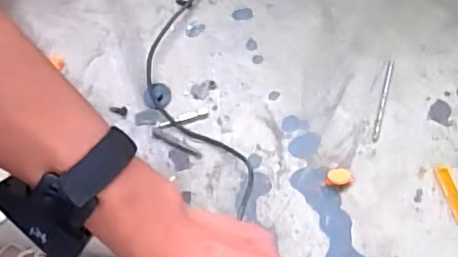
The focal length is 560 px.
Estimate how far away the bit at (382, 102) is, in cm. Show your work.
Edge pixels: (391, 60), (374, 143)
Real size ≈ 7.5 cm
Apparent size = sqrt((391 - 374)^2 + (143 - 60)^2) = 85 px
Depth = focal length * real size / apparent size = 560 * 7.5 / 85 = 49.4 cm
